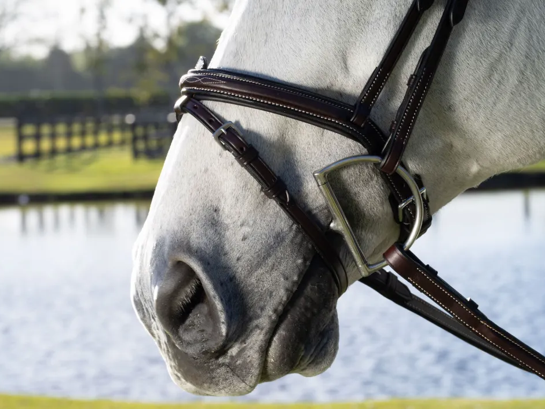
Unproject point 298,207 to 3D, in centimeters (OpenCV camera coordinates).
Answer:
(4, 0, 125)

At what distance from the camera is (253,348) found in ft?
4.20

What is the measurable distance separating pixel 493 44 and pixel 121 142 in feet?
85.3

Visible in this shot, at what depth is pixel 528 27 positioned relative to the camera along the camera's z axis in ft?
3.97

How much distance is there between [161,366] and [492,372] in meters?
2.43

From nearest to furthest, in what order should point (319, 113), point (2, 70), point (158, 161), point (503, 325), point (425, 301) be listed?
point (319, 113), point (425, 301), point (503, 325), point (158, 161), point (2, 70)

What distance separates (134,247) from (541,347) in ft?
16.3

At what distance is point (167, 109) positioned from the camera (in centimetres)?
3053

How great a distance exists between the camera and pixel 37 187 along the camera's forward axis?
1668cm

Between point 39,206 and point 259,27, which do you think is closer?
point 259,27

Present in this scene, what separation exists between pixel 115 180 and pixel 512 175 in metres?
8.77

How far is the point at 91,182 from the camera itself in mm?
17298

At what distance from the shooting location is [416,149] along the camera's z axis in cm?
129

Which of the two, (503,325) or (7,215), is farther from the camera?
(7,215)

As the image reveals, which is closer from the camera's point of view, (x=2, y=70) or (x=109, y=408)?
(x=109, y=408)

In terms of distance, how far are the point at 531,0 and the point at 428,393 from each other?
13.3 ft

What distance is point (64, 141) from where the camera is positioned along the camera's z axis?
29645 mm

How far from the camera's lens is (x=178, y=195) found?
1.29m

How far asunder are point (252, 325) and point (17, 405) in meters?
3.40

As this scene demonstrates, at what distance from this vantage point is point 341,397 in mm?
4884

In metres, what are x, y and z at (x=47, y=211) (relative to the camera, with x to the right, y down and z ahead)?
(-4.44, 0.13, 14.53)

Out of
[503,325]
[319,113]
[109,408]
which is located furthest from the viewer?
[503,325]

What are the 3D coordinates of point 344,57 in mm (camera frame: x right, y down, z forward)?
(119, -243, 1225)
